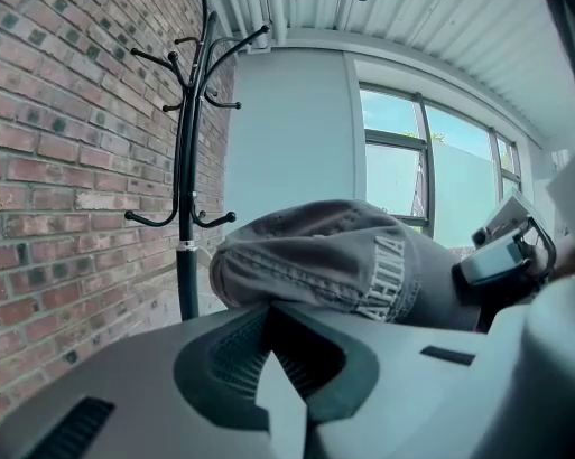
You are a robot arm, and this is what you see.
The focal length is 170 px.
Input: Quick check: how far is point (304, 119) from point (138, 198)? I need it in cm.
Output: About 133.0 cm, straight-line.
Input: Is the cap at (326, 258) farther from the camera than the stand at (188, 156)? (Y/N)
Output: N
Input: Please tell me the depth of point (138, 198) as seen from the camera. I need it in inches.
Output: About 18.2 in.
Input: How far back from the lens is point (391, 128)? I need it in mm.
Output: 1611 mm.
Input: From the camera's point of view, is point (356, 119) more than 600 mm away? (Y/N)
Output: Y
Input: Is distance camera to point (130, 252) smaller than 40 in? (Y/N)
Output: Y
